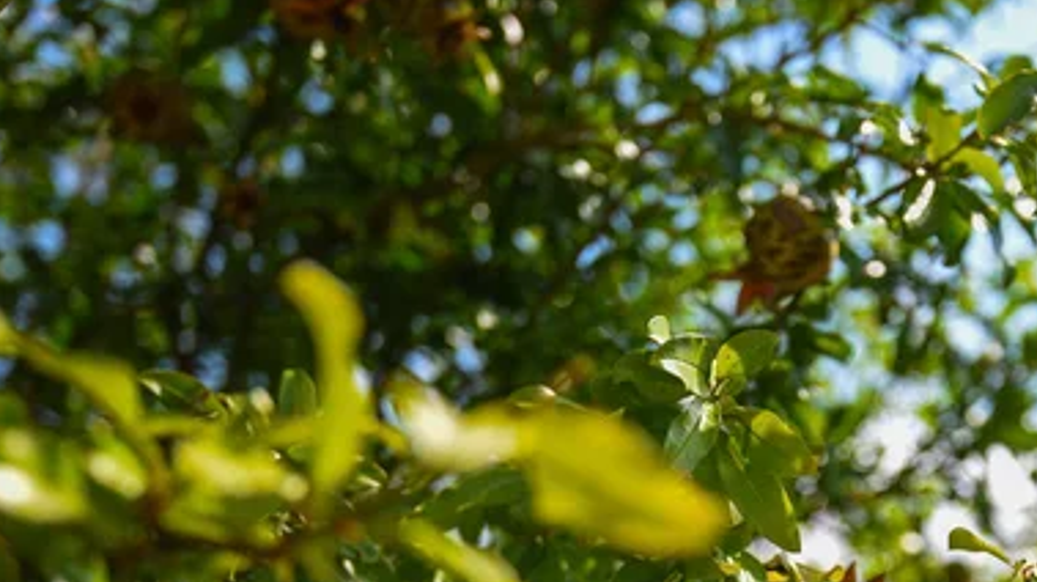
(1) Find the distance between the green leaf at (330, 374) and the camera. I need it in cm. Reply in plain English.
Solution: Around 45.0 cm.
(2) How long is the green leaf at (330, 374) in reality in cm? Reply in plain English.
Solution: 5.5 cm, roughly.
